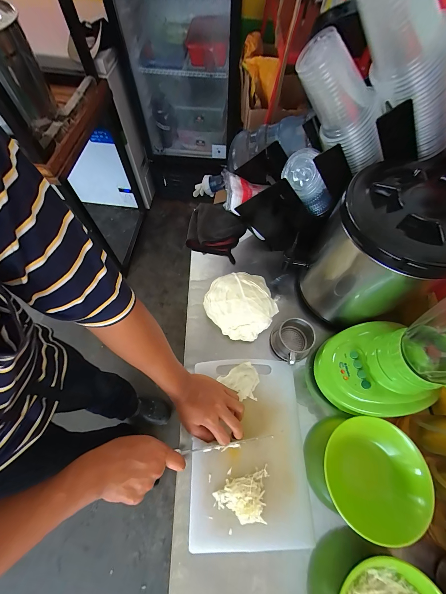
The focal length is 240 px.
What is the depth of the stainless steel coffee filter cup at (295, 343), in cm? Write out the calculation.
Edge pixels: (292, 318), (292, 364)
Real span ≈ 10.2 cm
Span in the image = 364 - 318 = 46 px
Distance = focal length * real span / span in the image = 240 * 10.2 / 46 = 53.2 cm
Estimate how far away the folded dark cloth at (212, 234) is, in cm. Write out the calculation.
Edge pixels: (191, 214), (245, 233)
Real span ≈ 16.0 cm
Span in the image = sqrt((245 - 191)^2 + (233 - 214)^2) = 57 px
Distance = focal length * real span / span in the image = 240 * 16.0 / 57 = 67.4 cm
